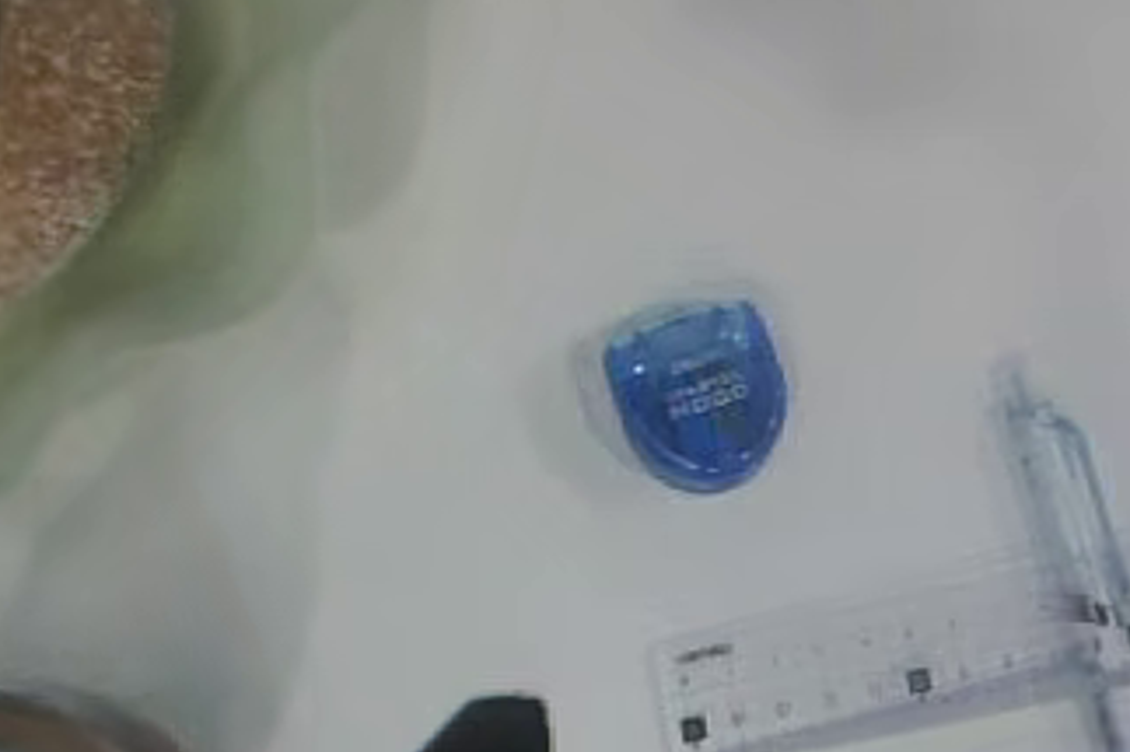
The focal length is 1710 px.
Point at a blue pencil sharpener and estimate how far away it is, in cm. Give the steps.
Pixel: (694, 369)
Opposite edges: (670, 306), (733, 484)
Span in the image = √((733 − 670)² + (484 − 306)²) = 189 px
True span ≈ 4.2 cm
Depth = focal length × true span / span in the image = 1710 × 4.2 / 189 = 38.0 cm
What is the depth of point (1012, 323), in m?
0.403
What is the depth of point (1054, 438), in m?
0.388
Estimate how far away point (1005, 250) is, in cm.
40.7
